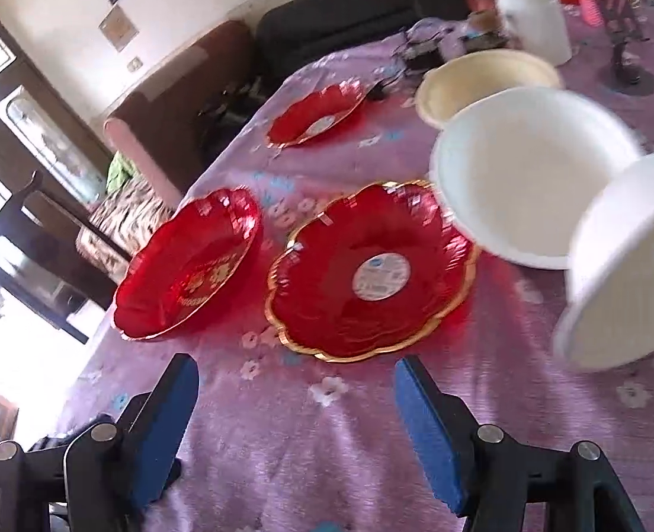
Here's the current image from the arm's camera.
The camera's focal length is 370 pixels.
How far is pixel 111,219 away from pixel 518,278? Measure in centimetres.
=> 243.0 centimetres
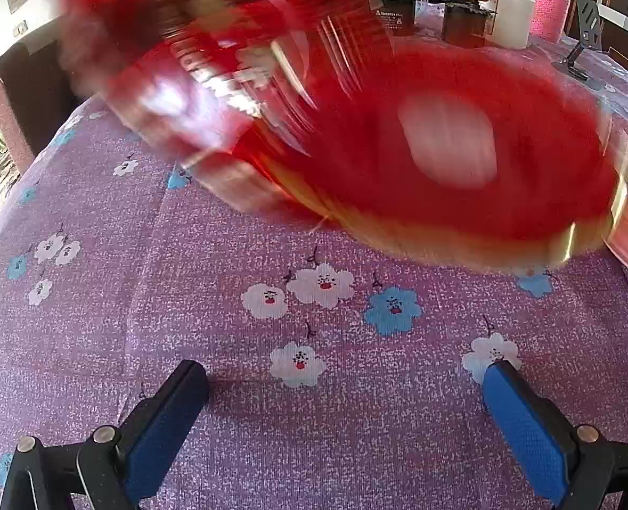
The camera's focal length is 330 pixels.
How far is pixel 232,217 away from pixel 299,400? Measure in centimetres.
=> 9.6 centimetres
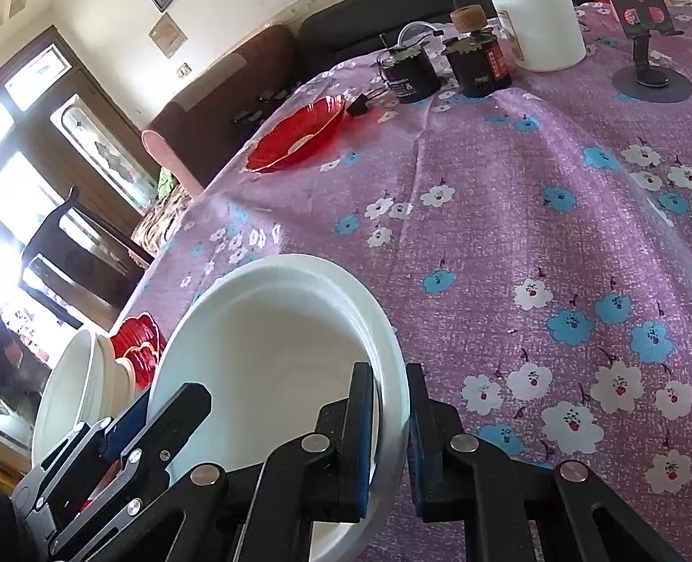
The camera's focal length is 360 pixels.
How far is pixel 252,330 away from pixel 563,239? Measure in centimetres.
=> 17.2 centimetres
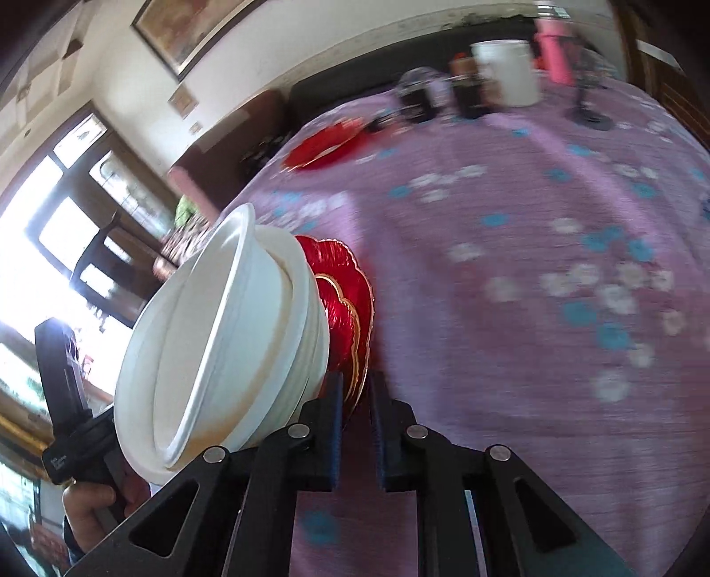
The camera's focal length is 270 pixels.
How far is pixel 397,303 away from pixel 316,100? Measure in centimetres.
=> 168.6 centimetres
